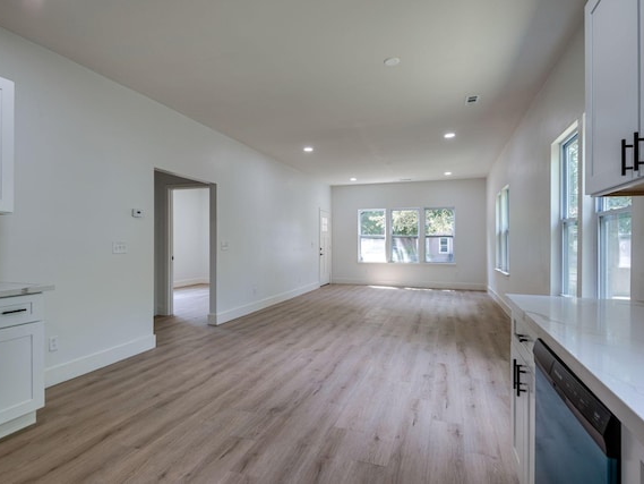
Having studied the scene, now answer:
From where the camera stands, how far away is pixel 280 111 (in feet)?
14.4

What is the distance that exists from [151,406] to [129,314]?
4.62 ft

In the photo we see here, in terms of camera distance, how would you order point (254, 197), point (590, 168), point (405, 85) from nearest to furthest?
point (590, 168) → point (405, 85) → point (254, 197)

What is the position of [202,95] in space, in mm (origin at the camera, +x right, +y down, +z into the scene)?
(-1284, -1560, 3885)

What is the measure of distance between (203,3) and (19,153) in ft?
5.93

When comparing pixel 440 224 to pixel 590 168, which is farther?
pixel 440 224

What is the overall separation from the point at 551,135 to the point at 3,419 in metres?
4.63

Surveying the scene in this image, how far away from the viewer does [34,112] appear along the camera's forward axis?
2864 millimetres

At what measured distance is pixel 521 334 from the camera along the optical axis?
1.71 metres

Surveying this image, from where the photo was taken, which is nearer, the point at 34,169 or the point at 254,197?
the point at 34,169

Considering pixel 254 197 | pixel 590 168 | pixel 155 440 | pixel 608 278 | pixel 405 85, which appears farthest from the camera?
pixel 254 197

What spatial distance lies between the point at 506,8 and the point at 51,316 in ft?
13.4

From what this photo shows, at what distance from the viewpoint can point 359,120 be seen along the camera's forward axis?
4.72 metres

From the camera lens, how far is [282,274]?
7.31 meters

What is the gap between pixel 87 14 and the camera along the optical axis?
248 centimetres

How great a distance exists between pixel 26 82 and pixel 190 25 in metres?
1.41

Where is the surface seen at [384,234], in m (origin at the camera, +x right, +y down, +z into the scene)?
(1.71, -0.22, 10.21)

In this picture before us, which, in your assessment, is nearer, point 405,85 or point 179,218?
point 405,85

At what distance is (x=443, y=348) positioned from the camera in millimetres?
4188

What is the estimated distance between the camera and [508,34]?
2785 mm

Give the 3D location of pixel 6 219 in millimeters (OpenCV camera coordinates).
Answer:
(-2332, -167, 2642)

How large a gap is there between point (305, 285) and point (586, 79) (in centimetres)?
714

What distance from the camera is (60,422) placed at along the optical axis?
2375 millimetres
